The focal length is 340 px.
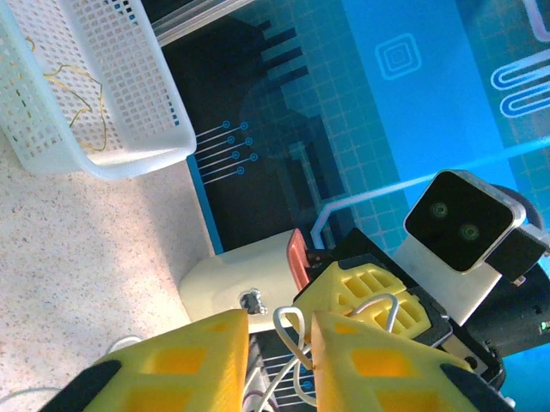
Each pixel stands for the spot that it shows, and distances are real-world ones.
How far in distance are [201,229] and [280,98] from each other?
327 mm

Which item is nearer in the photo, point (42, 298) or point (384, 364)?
point (384, 364)

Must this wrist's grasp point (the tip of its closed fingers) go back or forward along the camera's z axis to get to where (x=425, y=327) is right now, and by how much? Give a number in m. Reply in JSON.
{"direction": "forward", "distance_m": 0.054}

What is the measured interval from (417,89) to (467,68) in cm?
9.4

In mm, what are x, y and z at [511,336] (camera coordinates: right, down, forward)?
(156, 86, 218)

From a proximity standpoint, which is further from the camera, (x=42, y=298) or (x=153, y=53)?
(x=153, y=53)

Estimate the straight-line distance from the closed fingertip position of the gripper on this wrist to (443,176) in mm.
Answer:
128

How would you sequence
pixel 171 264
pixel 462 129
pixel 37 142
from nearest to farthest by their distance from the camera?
pixel 37 142 → pixel 171 264 → pixel 462 129

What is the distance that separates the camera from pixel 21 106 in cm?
31.4

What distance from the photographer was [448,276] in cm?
17.6

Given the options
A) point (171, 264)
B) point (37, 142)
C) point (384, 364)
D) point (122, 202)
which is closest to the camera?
point (384, 364)

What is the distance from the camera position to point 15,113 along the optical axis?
0.324 m

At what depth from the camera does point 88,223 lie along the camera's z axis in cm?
42.0

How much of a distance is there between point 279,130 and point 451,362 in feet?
2.265

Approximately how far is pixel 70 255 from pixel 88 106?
20.9cm

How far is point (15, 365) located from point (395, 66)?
0.723m

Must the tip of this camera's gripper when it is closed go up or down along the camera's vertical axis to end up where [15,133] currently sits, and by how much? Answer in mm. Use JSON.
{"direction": "up", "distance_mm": 107}

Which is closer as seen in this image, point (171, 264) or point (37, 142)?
point (37, 142)

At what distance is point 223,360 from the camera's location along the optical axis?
0.213 ft

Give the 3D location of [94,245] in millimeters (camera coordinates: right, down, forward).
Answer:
(-227, 51, 419)

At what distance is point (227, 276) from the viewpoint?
1.756 feet

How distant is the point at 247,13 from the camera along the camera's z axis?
0.729m

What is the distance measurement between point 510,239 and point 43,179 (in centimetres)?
44.0

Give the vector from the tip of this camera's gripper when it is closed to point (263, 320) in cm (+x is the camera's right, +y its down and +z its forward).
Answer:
(-1.9, 14.7, 43.4)

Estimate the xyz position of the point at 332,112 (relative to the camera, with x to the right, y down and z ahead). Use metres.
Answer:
(0.119, -0.193, 0.695)

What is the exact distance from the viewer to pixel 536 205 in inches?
23.79

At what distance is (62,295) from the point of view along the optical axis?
358mm
